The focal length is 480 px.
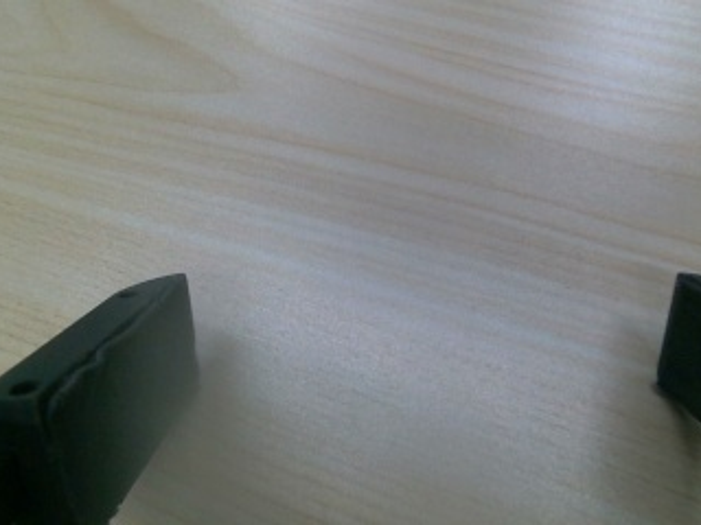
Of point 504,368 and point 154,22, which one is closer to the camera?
point 504,368

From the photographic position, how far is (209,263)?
13.0 cm

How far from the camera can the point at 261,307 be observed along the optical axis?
12.3cm

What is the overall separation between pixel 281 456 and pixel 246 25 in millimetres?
141

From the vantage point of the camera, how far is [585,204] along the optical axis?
129 millimetres

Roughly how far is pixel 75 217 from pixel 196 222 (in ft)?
0.113

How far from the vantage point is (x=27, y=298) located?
129 mm

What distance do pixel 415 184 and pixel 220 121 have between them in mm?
64

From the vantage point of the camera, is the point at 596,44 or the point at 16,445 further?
the point at 596,44

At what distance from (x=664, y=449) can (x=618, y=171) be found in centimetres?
7.6

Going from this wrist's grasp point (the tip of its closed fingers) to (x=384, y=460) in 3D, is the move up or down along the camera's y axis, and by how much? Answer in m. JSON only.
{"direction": "down", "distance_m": 0.038}

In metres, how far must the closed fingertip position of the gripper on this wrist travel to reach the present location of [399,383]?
0.023

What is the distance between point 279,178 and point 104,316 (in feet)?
0.239

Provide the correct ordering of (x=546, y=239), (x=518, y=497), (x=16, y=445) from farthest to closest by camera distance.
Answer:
(x=546, y=239)
(x=518, y=497)
(x=16, y=445)

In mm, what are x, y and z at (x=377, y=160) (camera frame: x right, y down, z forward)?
(8, -30, 140)

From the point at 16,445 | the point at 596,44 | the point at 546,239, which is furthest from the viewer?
the point at 596,44

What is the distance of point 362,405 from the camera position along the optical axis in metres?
0.111

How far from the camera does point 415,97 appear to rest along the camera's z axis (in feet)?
0.488

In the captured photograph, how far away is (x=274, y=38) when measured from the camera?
0.536 feet

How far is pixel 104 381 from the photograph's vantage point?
6.8cm

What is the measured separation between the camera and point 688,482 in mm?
99

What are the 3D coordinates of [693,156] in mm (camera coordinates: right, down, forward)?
(101, -31, 133)

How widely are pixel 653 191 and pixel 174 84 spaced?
150 millimetres

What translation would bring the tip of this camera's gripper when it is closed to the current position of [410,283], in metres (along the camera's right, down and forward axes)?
(-0.001, -0.001, 0.012)

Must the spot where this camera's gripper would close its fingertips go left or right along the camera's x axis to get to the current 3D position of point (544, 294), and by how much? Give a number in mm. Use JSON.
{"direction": "right", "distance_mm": 33}

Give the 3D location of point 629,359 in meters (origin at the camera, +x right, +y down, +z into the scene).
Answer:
(0.068, 0.024, 0.110)

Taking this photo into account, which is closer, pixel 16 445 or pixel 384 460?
pixel 16 445
